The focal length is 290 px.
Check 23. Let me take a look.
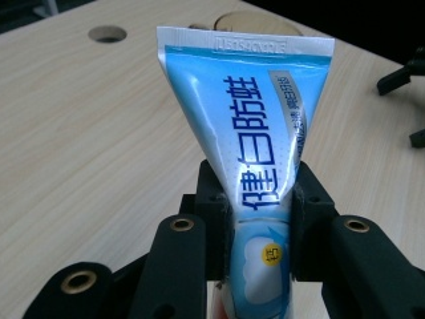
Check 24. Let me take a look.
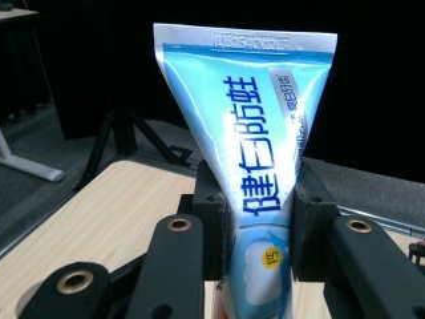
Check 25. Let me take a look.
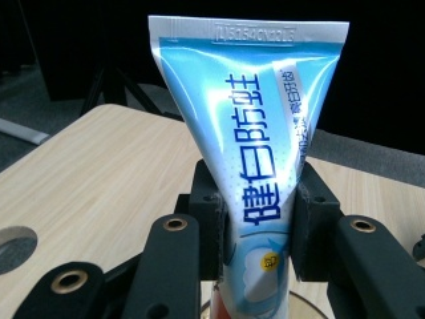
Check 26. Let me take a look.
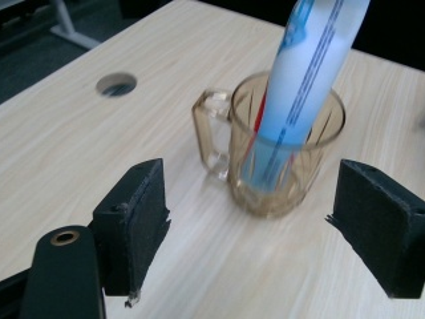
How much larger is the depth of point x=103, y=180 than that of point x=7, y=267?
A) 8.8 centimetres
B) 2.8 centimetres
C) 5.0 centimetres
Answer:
C
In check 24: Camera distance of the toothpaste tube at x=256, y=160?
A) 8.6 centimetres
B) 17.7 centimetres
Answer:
A
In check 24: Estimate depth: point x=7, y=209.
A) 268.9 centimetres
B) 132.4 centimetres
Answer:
B
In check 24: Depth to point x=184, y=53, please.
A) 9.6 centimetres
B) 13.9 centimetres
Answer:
A
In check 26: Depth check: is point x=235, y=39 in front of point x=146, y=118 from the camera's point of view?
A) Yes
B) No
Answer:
B
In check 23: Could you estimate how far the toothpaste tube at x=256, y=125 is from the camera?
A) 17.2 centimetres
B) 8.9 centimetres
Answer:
B
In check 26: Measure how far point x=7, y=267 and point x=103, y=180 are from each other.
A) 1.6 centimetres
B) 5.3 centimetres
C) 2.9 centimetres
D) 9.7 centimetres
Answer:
D
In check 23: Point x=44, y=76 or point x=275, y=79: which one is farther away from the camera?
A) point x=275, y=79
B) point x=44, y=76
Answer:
B
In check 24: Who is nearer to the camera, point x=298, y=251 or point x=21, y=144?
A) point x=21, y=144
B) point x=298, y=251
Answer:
B
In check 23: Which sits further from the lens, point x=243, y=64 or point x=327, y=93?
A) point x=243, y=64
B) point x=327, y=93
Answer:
B
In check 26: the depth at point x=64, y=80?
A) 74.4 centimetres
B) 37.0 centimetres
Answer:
B
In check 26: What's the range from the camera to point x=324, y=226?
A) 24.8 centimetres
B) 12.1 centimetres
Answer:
A
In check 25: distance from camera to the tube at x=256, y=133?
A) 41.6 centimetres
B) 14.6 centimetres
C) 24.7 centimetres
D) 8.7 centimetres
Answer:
D
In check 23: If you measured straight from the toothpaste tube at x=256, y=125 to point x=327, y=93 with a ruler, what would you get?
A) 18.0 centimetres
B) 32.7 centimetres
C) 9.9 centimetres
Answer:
B
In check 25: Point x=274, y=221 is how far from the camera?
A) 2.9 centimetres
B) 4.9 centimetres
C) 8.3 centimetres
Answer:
C
